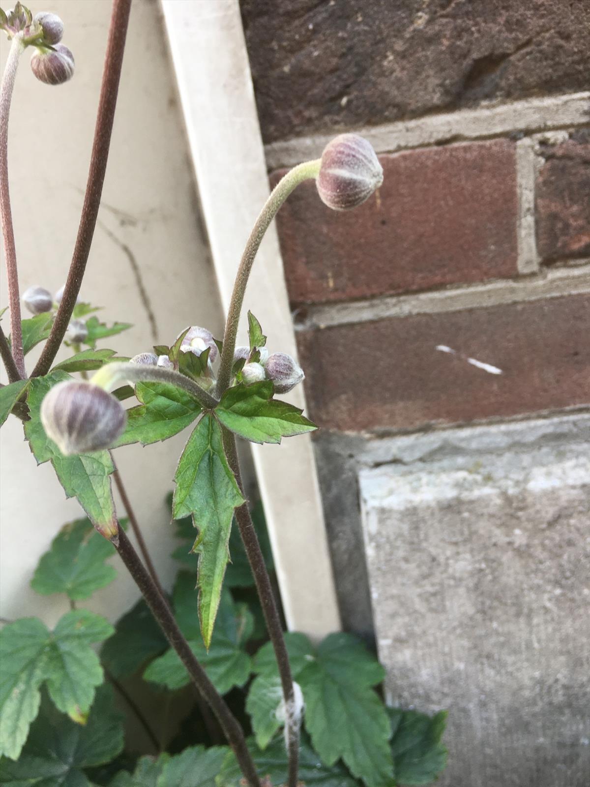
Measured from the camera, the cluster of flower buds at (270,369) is 21.3 centimeters away.
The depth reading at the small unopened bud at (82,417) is 17.6 centimeters.
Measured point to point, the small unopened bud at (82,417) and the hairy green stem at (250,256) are 4.8 centimeters apart.
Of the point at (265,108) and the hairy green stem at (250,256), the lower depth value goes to the hairy green stem at (250,256).
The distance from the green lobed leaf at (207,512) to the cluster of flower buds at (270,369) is 3.8 centimeters.
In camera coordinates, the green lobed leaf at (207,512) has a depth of 20.0 centimeters.
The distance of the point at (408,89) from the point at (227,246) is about 7.2 centimeters.
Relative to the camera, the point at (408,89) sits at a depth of 25.8 centimeters.
